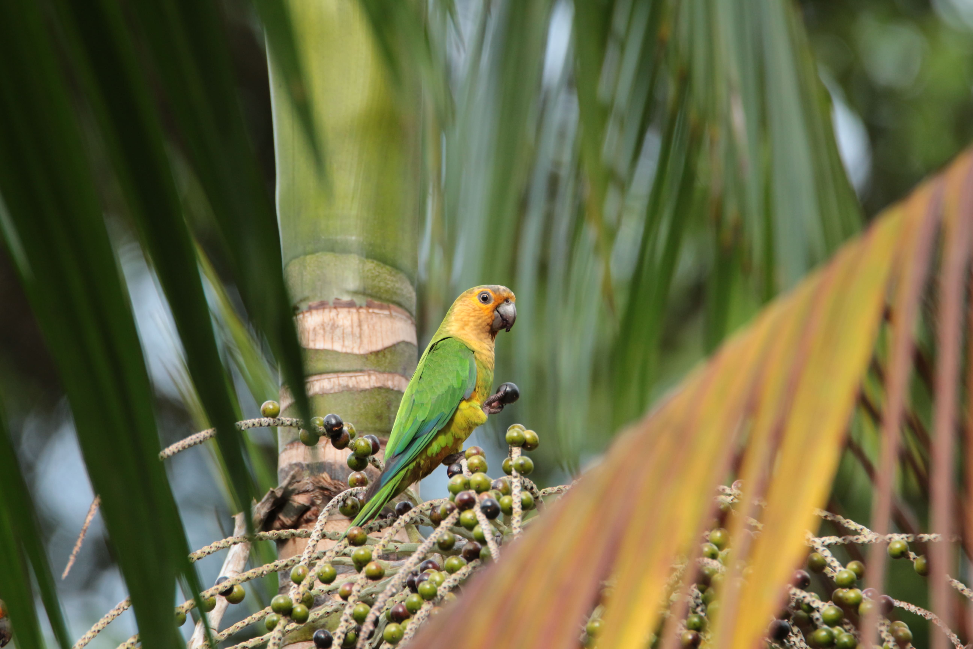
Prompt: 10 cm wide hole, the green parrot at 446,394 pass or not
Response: yes

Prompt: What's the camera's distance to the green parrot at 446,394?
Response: Its depth is about 105.6 cm.

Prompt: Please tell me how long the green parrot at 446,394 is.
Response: I'd guess 23.5 cm.

